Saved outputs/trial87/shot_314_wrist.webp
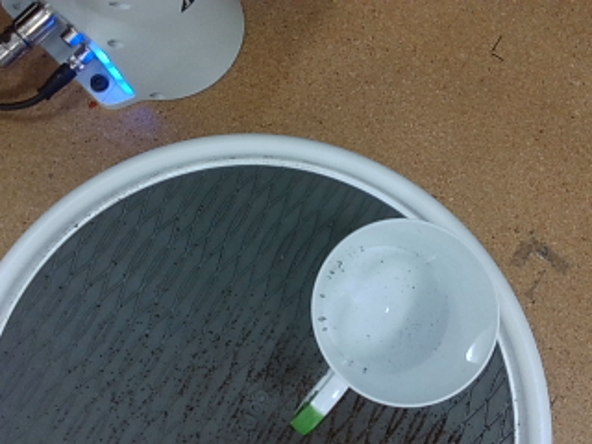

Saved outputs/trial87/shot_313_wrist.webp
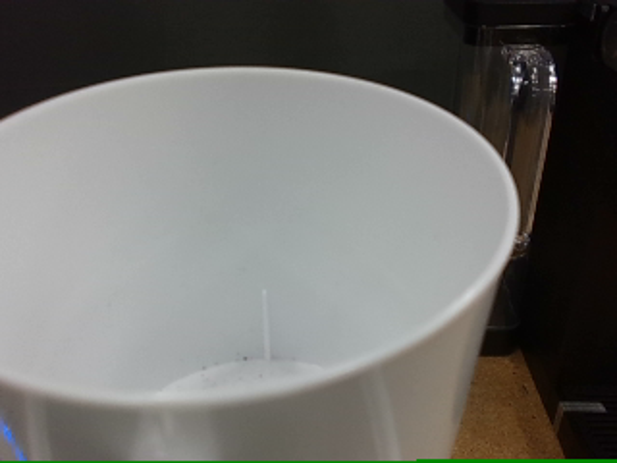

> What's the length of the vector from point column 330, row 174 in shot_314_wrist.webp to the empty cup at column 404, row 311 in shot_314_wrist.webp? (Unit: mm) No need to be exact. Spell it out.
Eighty-three millimetres
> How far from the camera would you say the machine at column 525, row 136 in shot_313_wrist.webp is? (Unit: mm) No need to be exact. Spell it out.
Four hundred six millimetres
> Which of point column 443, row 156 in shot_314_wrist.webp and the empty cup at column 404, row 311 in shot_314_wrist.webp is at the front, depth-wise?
The empty cup at column 404, row 311 in shot_314_wrist.webp
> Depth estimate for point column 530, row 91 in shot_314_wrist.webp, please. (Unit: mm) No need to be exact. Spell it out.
Five hundred sixteen millimetres
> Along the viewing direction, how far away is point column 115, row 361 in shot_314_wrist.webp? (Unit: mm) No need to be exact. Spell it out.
Two hundred ninety-five millimetres
